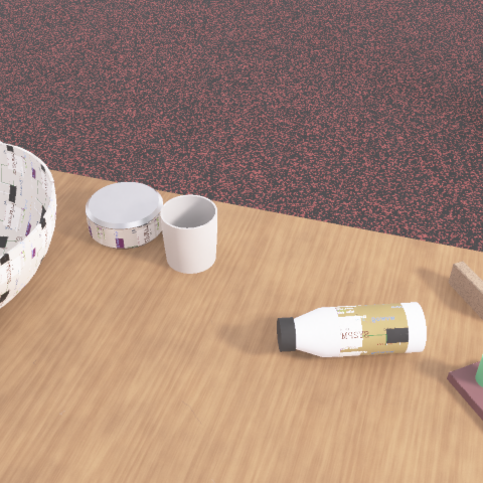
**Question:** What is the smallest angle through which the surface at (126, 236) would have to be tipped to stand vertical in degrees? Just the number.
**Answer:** 0

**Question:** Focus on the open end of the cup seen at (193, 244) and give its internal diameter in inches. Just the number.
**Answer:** 2.1

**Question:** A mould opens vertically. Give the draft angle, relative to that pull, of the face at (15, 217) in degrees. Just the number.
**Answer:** 39

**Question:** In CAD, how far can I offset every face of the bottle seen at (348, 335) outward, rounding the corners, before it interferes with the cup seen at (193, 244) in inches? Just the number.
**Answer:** 4.6

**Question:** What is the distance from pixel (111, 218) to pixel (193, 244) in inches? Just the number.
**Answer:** 4.0

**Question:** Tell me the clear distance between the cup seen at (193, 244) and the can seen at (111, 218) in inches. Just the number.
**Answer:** 0.8

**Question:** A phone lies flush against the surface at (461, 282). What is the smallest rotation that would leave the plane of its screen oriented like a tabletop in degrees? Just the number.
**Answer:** 90

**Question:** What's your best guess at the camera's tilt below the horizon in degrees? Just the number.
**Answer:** 39

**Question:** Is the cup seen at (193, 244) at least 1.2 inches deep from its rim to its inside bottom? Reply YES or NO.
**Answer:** YES

